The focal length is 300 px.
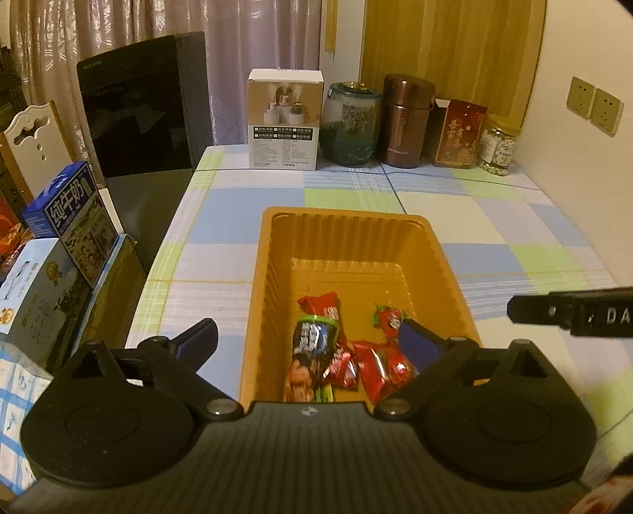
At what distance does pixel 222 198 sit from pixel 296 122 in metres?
0.19

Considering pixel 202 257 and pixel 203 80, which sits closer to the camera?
pixel 202 257

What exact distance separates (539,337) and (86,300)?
940 millimetres

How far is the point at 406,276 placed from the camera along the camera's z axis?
0.37 meters

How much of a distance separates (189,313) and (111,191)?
0.70 m

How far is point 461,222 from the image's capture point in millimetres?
472

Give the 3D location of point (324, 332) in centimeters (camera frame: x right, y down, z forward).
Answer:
(1.5, 8.1, 28.2)

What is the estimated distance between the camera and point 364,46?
0.51 metres

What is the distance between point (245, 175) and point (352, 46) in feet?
1.38

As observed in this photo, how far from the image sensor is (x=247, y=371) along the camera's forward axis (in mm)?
206

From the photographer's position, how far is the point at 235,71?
4.075 ft

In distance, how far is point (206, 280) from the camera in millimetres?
354

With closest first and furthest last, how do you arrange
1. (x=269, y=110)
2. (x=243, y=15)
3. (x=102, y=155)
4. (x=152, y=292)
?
1. (x=152, y=292)
2. (x=269, y=110)
3. (x=102, y=155)
4. (x=243, y=15)

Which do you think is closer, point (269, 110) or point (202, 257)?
point (202, 257)

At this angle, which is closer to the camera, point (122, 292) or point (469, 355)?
point (469, 355)

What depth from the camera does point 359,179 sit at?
0.56 m

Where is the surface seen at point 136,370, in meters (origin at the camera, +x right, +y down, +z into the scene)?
(-0.057, 0.040, 0.080)

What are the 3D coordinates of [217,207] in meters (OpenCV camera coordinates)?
(-0.151, -0.070, 0.468)

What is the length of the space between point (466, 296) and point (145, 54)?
2.677ft

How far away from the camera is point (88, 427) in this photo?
41 millimetres

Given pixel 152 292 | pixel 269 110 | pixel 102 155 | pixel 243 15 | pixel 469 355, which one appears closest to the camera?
pixel 469 355

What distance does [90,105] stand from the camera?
1.845 feet

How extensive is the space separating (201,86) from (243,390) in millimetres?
857
